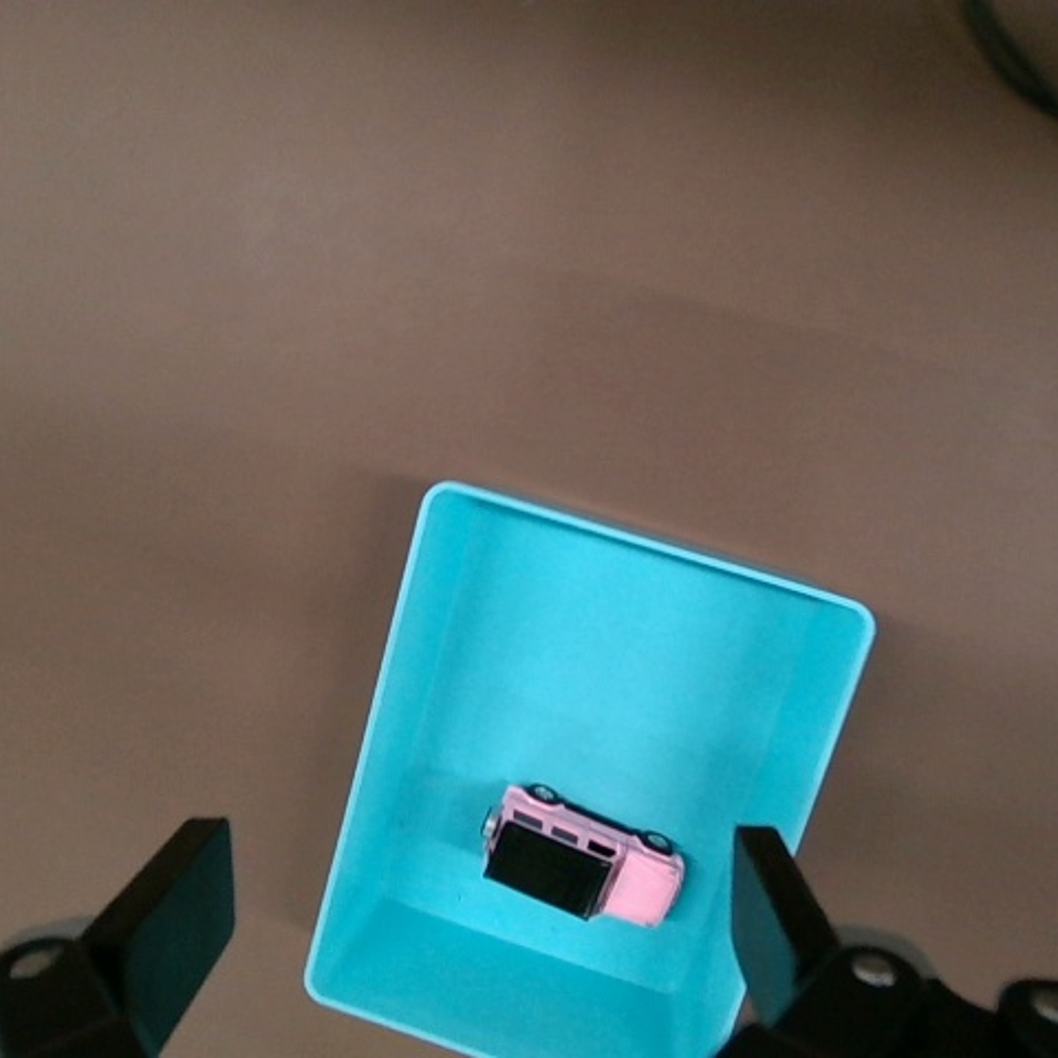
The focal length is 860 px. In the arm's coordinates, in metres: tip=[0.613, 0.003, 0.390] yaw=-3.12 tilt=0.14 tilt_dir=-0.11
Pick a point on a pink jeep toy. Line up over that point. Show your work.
Pink jeep toy: at (585, 858)
Where the gripper would land: (608, 569)
Offset right in the image ≈ -0.012 m
Offset up in the image ≈ -0.167 m
Image right, in the arm's axes = (cos(yaw), sin(yaw)) = (cos(-3.12), sin(-3.12)) = (-1.000, -0.022)
Image up, in the arm's axes = (-sin(yaw), cos(yaw)) = (0.022, -1.000)
Move = offset right * image right + offset up * image up = -0.012 * (-1.000, -0.022) + (-0.167) * (0.022, -1.000) = (0.008, 0.167) m
Goal = tip + move = (0.613, 0.003) + (0.008, 0.167) = (0.621, 0.170) m
Length of the move = sqrt(0.008^2 + 0.167^2) = 0.167 m
Lined up to begin with (within 0.02 m)? 0.167 >= 0.02, so no
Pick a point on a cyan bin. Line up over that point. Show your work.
Cyan bin: at (596, 607)
Where the gripper would land: (608, 569)
Offset right in the image ≈ -0.008 m
Offset up in the image ≈ -0.024 m
Image right, in the arm's axes = (cos(yaw), sin(yaw)) = (cos(-3.12), sin(-3.12)) = (-1.000, -0.022)
Image up, in the arm's axes = (-sin(yaw), cos(yaw)) = (0.022, -1.000)
Move = offset right * image right + offset up * image up = -0.008 * (-1.000, -0.022) + (-0.024) * (0.022, -1.000) = (0.007, 0.024) m
Goal = tip + move = (0.613, 0.003) + (0.007, 0.024) = (0.620, 0.027) m
Length of the move = sqrt(0.007^2 + 0.024^2) = 0.025 m
Lined up to begin with (within 0.02 m)? 0.025 >= 0.02, so no
